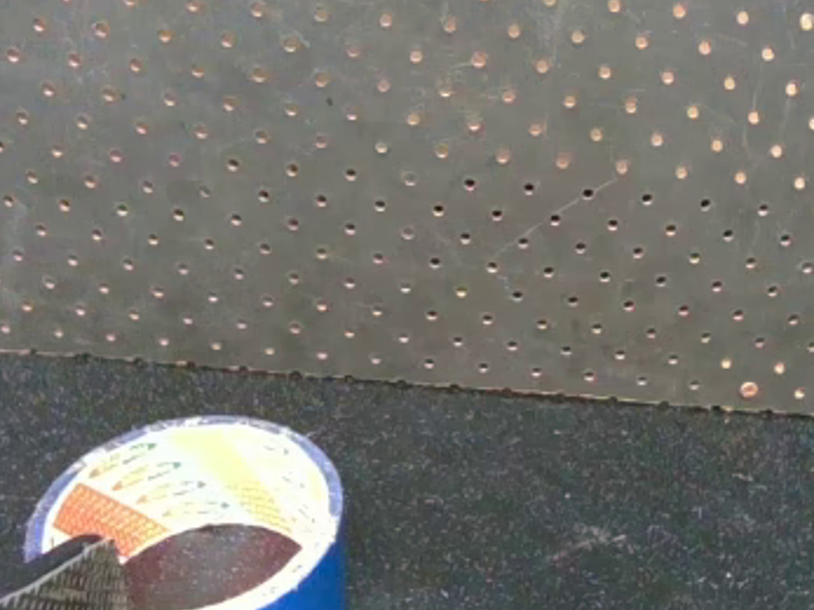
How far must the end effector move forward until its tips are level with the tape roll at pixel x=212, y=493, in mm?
About 128 mm, forward only.
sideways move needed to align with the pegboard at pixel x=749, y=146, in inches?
I'd say 3.7 in to the right.
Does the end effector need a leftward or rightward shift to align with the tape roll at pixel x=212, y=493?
The answer is left.
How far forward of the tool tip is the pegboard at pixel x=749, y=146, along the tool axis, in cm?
24.6 cm forward.
